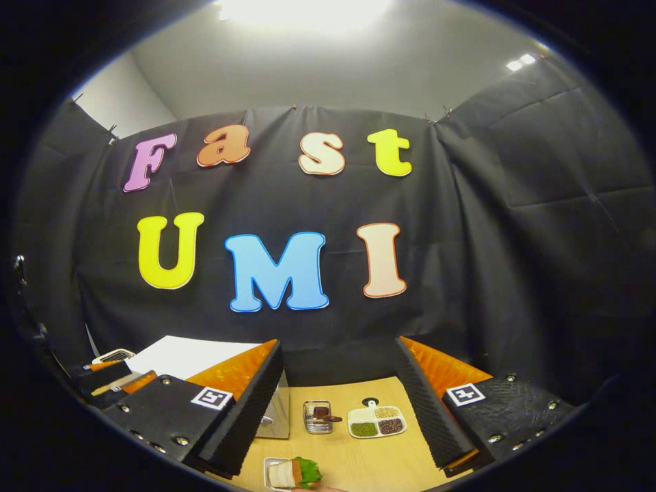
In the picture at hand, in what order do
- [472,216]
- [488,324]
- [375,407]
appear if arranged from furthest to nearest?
[472,216] > [488,324] > [375,407]

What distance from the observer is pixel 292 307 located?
0.74 meters

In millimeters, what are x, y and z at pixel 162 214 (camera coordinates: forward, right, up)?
(664, -641, 143)

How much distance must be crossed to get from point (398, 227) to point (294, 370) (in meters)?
0.75

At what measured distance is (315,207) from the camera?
31.25 inches

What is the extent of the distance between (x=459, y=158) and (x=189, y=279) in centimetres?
123.3

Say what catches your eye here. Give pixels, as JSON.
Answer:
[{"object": "small metal container", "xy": [319, 417]}, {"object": "food", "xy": [294, 473]}]

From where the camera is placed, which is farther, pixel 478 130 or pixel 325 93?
pixel 325 93

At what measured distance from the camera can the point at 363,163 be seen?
33.38 inches

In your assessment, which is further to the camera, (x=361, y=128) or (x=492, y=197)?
(x=361, y=128)

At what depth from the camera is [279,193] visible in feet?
2.54

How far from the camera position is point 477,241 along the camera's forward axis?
2.341 feet

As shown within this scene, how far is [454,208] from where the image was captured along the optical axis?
2.701 feet

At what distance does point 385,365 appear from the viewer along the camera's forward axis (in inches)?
29.08

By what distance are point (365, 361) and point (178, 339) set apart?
68.7 centimetres

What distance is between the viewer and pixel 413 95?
3.628 feet

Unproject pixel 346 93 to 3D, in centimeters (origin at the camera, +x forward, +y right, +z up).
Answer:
(109.5, 10.5, 113.1)

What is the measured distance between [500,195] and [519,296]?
0.42m
